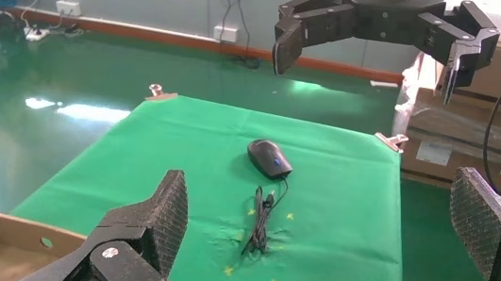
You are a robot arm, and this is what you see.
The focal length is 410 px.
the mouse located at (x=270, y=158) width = 0.060 meters
